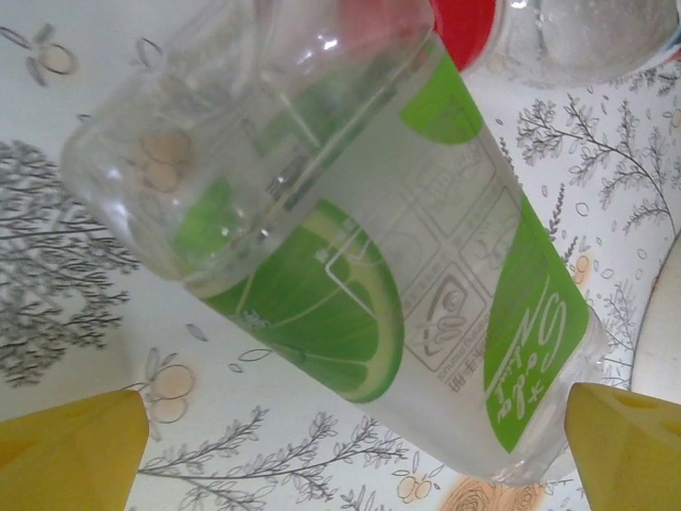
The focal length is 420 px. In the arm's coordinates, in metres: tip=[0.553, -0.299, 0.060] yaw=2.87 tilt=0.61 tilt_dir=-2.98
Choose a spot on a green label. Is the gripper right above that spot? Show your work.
Green label: at (320, 302)
Where the gripper would land: (288, 352)
Offset right in the picture ≈ -0.013 m, ignoring height (the point only appears right of the landing spot because of the viewpoint)
Offset up in the picture ≈ 0.031 m
Picture right, in the arm's axes = (cos(yaw), sin(yaw)) = (cos(2.87), sin(2.87)) = (-0.963, 0.268)
Picture up, in the arm's axes = (-sin(yaw), cos(yaw)) = (-0.268, -0.963)
Move = offset right · picture right + offset up · picture up = -0.013 · (-0.963, 0.268) + 0.031 · (-0.268, -0.963) = (0.004, -0.033) m
New position = tip + move = (0.553, -0.299) + (0.004, -0.033) = (0.557, -0.332) m
Length of the move = √(0.004² + (-0.033)²) = 0.033 m
Lined up (within 0.02 m)? 0.033 ≥ 0.02, so no
